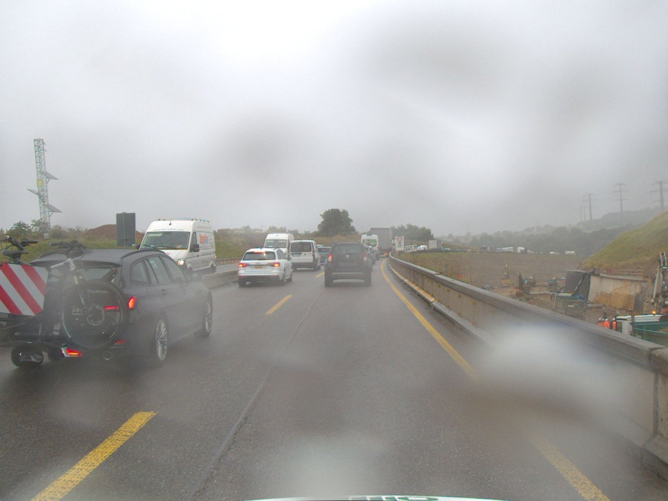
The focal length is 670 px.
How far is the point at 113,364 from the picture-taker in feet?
23.2

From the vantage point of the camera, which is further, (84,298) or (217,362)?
(217,362)

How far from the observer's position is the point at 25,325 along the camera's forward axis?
6.66 m

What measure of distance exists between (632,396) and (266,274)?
2052 cm

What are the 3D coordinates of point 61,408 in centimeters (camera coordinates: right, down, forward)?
(-271, 149, 677)

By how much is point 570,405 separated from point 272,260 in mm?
19352

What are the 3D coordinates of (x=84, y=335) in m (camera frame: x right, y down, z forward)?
(-2.55, 0.83, 6.95)

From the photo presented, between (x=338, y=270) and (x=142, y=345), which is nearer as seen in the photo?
(x=142, y=345)

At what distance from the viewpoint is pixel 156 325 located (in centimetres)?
714

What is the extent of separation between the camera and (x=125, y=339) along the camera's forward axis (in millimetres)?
7164

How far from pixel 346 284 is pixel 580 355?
18.8 m

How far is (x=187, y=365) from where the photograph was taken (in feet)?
28.7

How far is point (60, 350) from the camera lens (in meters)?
6.77

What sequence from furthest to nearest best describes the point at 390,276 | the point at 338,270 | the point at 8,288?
the point at 390,276
the point at 338,270
the point at 8,288

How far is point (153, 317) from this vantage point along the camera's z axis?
7.34 meters

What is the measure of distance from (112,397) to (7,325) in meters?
1.23

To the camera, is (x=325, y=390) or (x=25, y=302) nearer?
(x=25, y=302)

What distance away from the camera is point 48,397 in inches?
268

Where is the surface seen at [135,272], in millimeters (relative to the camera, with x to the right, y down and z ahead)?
(-2067, 212, 7077)

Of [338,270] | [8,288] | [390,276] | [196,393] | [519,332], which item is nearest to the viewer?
[8,288]

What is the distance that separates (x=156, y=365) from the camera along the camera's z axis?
8148 mm

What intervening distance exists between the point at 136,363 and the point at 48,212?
1753 mm

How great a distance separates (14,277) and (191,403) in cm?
209
